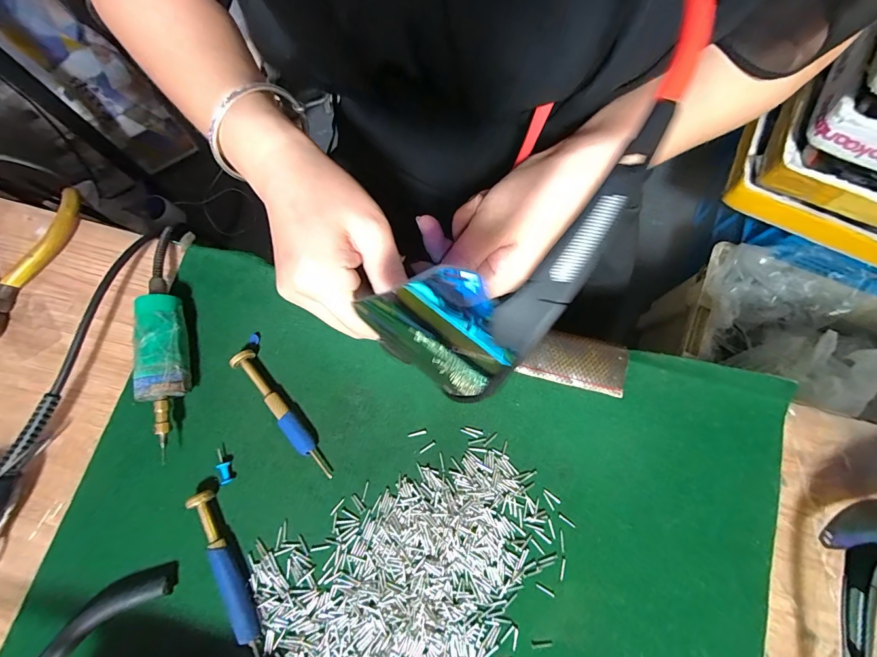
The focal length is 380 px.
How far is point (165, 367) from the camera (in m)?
0.229
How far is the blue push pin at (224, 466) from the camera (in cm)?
23.8
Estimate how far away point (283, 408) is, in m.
0.234
